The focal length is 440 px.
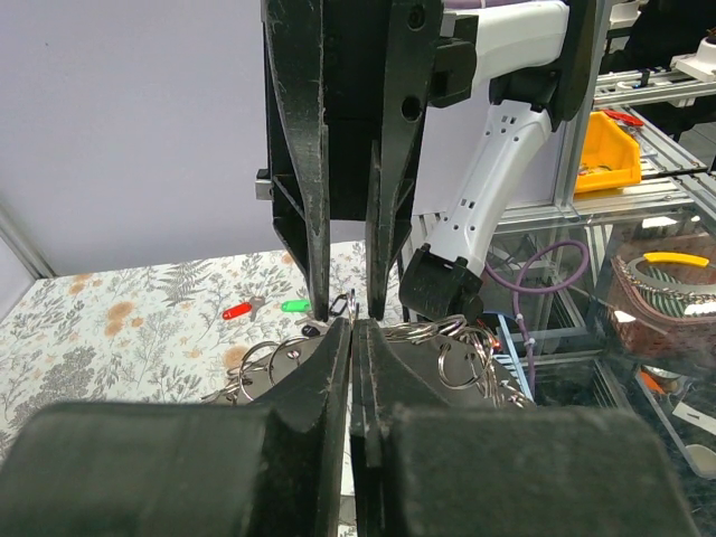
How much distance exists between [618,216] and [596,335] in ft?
0.933

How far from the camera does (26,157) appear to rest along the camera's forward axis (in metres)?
0.734

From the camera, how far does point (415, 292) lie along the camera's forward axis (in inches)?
19.33

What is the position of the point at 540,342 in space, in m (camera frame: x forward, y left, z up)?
(0.563, -0.234, -0.089)

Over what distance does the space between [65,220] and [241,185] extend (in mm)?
353

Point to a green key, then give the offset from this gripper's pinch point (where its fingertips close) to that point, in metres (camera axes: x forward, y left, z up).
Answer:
[295,303], offset (0.537, 0.098, -0.028)

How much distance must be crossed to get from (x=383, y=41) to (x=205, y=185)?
26.75 inches

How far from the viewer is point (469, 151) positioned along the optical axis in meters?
0.749

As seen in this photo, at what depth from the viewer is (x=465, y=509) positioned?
2.9 cm

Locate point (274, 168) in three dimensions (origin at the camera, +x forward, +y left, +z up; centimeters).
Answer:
(19.3, 3.8, 4.7)

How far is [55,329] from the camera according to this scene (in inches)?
28.46

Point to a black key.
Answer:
[311,331]

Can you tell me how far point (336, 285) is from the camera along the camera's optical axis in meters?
0.706

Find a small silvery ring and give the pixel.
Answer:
(351, 303)

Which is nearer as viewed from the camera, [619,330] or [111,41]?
[619,330]

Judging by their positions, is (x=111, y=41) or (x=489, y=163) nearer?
(x=489, y=163)

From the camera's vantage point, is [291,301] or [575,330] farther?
[291,301]

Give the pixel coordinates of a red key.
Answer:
(238, 311)

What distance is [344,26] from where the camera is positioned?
162 millimetres

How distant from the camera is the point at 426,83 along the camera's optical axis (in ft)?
0.535

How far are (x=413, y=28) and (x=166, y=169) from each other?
0.702 m
